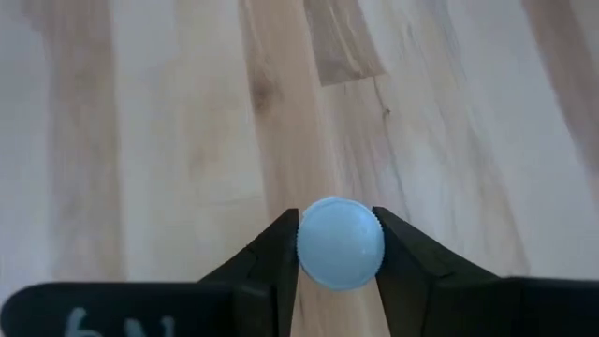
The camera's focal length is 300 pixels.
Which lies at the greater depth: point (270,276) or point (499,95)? Point (499,95)
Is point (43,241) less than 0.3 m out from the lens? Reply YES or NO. YES
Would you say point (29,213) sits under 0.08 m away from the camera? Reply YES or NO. NO
